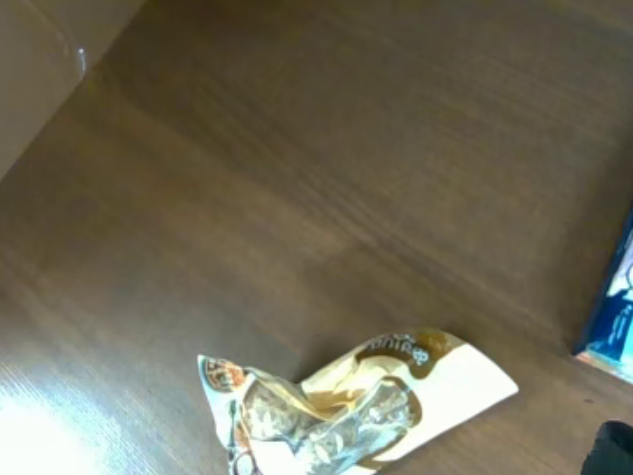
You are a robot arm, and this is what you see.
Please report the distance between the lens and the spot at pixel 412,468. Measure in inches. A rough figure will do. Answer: Close to 16 in.
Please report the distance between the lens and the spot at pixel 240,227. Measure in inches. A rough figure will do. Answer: Close to 20 in.
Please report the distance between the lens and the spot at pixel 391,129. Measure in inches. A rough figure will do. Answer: Close to 20 in.
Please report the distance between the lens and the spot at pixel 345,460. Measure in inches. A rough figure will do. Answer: Close to 15 in.
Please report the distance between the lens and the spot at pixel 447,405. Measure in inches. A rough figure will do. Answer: Close to 15 in.
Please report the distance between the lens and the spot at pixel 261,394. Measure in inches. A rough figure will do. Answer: Close to 16 in.
